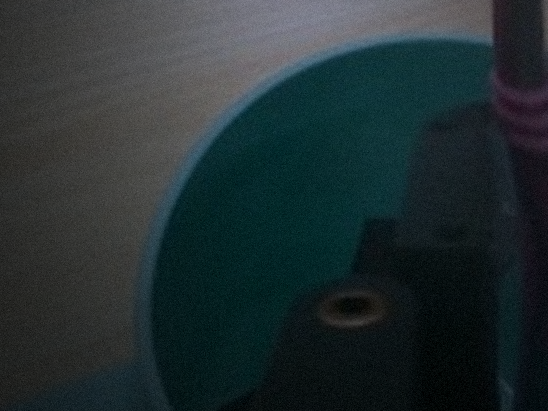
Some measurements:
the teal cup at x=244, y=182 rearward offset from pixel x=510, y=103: 3.8 centimeters
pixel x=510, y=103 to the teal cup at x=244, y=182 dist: 4.9 centimeters
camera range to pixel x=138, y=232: 23.5 centimeters
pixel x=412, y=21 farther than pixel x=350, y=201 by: 11.7 centimeters
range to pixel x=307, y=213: 15.2 centimeters
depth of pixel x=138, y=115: 25.5 centimeters
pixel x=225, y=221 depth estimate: 12.4 centimeters
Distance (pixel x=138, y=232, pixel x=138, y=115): 3.9 centimeters
